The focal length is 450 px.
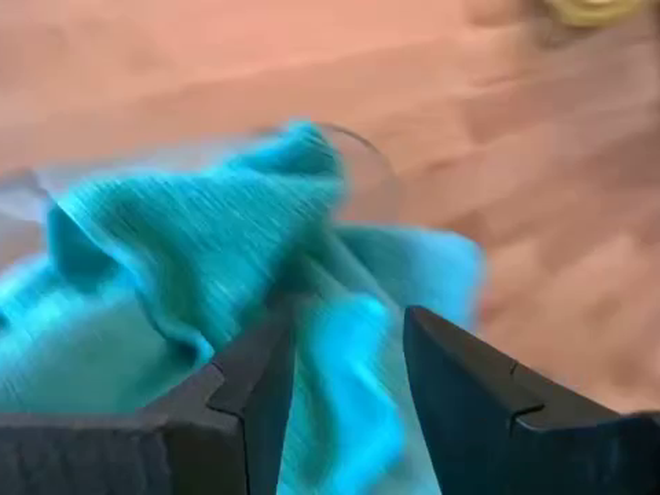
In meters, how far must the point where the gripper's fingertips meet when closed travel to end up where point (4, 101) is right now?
0.21

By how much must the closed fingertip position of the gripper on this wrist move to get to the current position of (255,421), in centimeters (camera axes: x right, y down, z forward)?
(-1.7, 0.5, -4.7)

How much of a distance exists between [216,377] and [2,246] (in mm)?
194

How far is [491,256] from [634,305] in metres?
0.20

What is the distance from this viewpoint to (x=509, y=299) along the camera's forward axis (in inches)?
14.38

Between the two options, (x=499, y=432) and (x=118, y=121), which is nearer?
(x=499, y=432)

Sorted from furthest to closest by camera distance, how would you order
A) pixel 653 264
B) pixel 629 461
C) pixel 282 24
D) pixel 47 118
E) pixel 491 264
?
pixel 653 264 > pixel 491 264 > pixel 282 24 > pixel 47 118 > pixel 629 461

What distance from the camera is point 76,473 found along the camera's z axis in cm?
3.4

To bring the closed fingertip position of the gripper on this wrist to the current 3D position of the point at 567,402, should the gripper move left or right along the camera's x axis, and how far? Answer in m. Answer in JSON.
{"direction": "right", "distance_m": 0.027}

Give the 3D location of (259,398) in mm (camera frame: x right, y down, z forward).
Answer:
(-11, 22, 65)

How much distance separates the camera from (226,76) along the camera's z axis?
267mm

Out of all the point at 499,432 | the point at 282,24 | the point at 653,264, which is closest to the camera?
the point at 499,432

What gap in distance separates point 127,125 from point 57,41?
53mm

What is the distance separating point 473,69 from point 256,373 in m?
0.37

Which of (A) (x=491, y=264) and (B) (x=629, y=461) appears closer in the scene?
(B) (x=629, y=461)

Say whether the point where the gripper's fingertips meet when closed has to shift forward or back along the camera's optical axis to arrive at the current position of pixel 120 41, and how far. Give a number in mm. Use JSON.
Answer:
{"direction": "forward", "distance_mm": 130}

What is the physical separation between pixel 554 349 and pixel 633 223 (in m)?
0.18

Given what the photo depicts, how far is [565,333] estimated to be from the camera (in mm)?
395

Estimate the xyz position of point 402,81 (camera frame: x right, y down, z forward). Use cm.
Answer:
(5.3, -12.3, 33.4)

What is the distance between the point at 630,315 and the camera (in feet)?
1.46

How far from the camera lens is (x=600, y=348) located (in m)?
0.42

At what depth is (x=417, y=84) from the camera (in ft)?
1.12

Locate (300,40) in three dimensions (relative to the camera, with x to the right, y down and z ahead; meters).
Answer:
(-0.020, -0.137, 0.295)

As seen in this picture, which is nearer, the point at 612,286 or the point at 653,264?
the point at 612,286

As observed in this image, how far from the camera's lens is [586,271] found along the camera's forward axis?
1.371ft

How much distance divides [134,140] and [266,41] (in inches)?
4.25

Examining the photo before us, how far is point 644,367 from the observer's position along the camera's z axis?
17.62 inches
